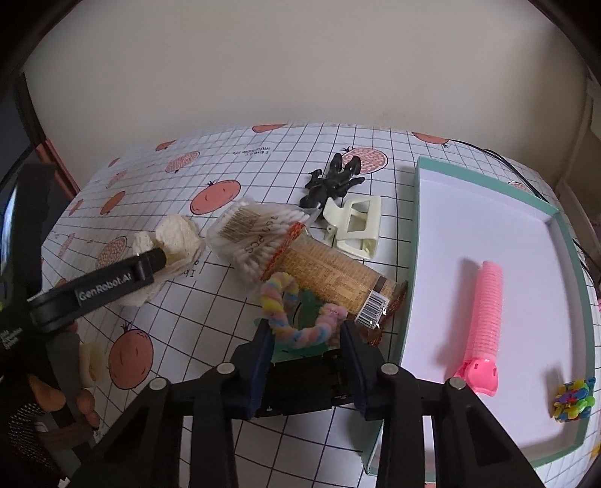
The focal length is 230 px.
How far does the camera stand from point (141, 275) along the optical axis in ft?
0.364

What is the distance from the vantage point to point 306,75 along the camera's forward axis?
316 mm

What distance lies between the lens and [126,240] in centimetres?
25.6

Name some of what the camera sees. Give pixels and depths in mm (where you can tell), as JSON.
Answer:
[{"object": "black cable", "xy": [514, 170]}, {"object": "pink hair roller", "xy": [485, 323], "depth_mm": 118}, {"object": "black hair clip", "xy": [304, 387], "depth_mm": 118}, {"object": "brown cylindrical pack", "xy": [331, 278], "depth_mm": 151}, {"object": "pastel rainbow scrunchie", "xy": [297, 312], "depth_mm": 143}, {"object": "teal-rimmed white tray", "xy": [417, 225], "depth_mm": 176}]

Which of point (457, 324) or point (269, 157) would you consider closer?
point (457, 324)

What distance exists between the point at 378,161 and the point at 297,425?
0.975 feet

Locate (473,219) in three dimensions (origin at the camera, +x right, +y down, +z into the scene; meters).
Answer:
(0.181, -0.049, 0.197)

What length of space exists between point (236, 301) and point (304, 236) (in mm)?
78

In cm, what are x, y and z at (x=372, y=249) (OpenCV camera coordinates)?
(5.4, -1.2, 18.0)

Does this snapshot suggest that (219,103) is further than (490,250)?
Yes

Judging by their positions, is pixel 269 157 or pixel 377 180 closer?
pixel 377 180

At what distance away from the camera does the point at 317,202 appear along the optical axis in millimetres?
199

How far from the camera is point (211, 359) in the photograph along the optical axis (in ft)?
0.515

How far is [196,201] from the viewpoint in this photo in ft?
0.890

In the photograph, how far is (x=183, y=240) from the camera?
20.3cm

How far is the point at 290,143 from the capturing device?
1.055 ft

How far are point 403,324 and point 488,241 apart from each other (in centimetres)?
14.3

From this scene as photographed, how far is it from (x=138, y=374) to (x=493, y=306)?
0.294 m
